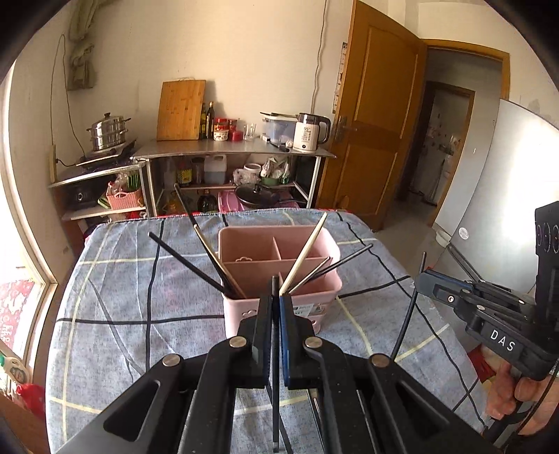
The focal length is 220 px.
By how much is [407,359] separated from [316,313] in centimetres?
19.7

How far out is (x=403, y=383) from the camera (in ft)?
0.172

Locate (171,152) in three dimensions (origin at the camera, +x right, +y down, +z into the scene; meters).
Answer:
(-0.567, -0.494, 0.980)

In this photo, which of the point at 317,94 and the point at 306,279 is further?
the point at 317,94

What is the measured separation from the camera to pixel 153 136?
121.7 centimetres

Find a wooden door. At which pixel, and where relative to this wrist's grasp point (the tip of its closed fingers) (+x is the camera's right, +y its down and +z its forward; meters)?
(377, 140), offset (0.762, -0.825, 1.227)

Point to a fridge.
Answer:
(496, 210)

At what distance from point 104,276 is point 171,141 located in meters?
1.197

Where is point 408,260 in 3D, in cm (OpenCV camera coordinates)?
(122.4, 14.2, 173.1)

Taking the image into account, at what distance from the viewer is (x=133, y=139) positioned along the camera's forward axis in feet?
3.551

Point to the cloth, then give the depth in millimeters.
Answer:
(122,314), 278 millimeters

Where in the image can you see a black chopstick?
(275, 412)

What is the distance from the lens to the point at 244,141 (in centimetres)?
131.0

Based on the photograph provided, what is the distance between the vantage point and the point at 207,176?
1.420 meters

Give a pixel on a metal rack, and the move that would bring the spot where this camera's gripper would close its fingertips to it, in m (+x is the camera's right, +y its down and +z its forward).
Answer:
(231, 148), offset (-0.262, -0.581, 0.990)

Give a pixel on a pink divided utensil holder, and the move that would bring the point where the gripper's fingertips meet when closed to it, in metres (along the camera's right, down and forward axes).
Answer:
[280,265], offset (0.004, -0.008, 0.139)

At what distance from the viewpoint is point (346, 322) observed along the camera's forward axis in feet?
1.109

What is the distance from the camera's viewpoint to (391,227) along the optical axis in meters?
2.156

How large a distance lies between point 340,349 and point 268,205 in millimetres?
1301

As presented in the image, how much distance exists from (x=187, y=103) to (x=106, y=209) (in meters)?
0.863

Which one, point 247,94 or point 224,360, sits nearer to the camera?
point 224,360

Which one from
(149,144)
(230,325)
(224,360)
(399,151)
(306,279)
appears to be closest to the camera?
(224,360)

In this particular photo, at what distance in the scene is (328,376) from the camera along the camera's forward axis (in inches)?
2.43
